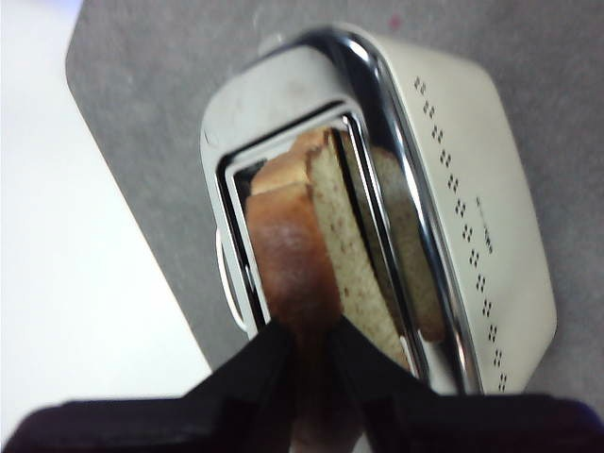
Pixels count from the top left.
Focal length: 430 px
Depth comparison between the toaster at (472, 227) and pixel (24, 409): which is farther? pixel (24, 409)
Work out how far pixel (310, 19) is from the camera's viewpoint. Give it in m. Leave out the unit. 0.431
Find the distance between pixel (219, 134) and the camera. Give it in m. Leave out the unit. 0.270
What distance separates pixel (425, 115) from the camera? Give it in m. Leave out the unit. 0.216
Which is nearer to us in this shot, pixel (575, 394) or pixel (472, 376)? pixel (472, 376)
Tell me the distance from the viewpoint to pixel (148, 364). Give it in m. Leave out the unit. 0.637
